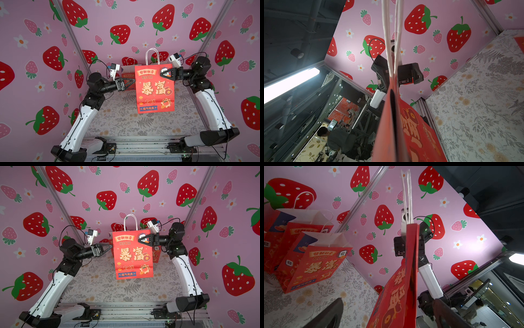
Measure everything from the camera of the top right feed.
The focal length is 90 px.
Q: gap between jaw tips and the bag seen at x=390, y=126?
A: 44 mm
